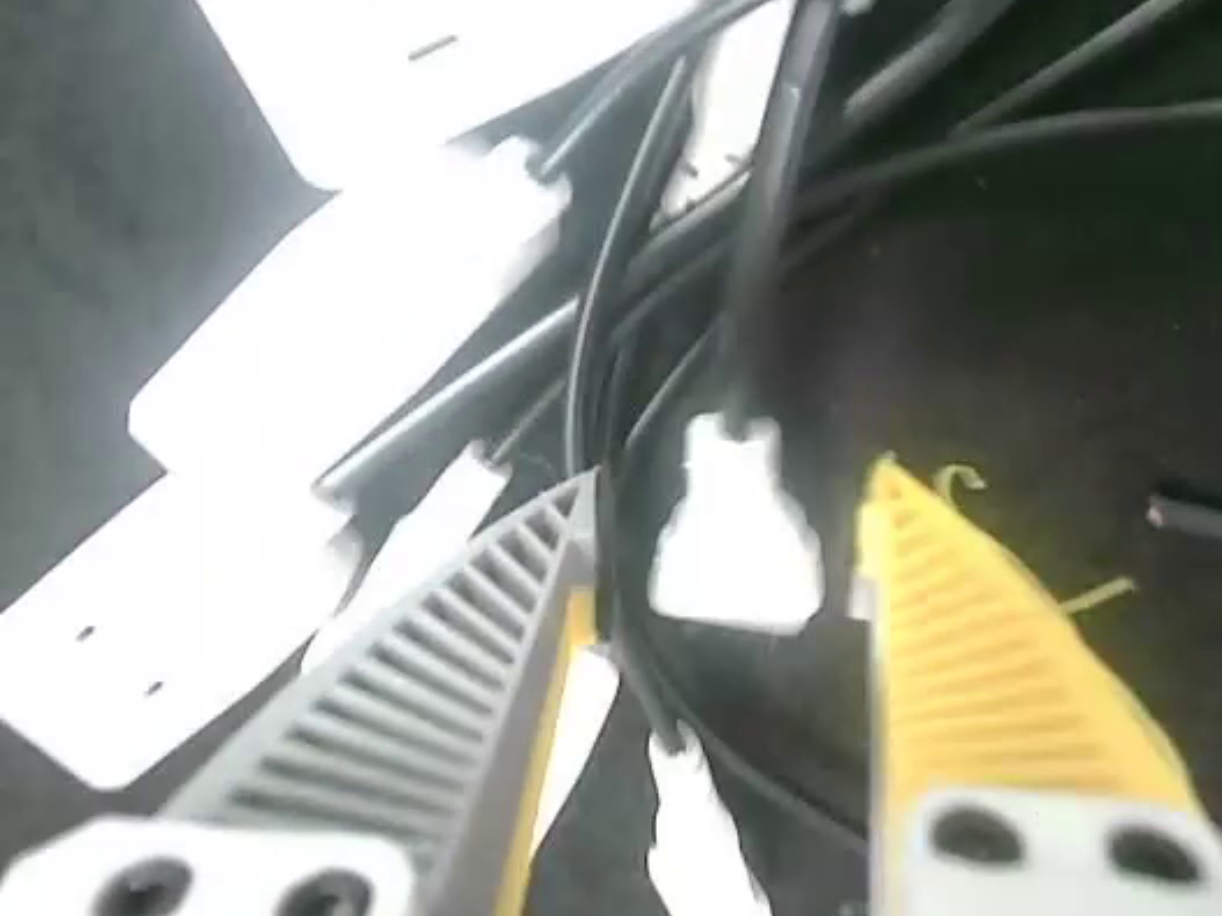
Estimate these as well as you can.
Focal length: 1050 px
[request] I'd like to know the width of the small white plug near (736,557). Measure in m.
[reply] 0.020 m
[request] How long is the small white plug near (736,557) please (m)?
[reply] 0.029 m
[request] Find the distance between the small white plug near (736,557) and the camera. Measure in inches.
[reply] 5.4 in
